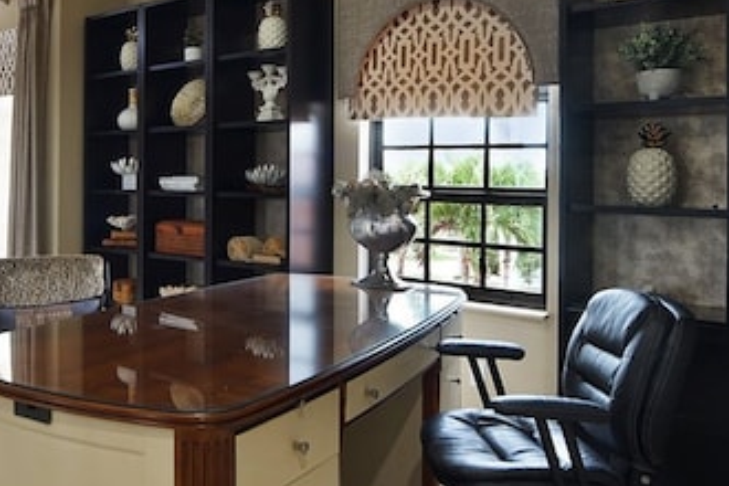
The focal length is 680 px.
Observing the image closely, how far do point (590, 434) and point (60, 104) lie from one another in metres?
3.62

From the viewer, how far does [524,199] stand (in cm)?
336

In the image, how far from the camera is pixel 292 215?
353 cm

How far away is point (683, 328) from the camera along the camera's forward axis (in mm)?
1934

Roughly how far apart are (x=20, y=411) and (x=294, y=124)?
7.79 ft

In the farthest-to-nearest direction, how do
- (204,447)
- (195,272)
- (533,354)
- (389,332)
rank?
(195,272) → (533,354) → (389,332) → (204,447)

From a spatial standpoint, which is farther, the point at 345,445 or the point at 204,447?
the point at 345,445

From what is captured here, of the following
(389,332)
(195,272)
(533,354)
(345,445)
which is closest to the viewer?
(389,332)

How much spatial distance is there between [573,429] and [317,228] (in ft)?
6.76

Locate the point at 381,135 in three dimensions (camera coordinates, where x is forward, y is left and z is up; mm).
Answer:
(3728, -77, 587)

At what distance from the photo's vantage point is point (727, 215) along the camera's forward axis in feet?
8.61

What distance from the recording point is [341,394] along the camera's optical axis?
1664 millimetres

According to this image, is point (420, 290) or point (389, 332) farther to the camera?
point (420, 290)

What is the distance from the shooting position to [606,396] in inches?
84.5

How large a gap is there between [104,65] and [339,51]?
1777 mm

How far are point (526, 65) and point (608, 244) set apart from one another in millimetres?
847

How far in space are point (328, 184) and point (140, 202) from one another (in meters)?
1.22

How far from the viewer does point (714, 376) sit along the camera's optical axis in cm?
265

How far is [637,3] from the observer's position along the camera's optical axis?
2.70 metres

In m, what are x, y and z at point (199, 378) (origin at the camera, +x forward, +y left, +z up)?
(1.42, 0.35, -0.28)

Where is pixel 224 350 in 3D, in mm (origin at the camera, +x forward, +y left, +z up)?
(1682, 350, -261)

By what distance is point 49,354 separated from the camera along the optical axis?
153 cm

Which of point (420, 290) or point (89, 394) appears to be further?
point (420, 290)
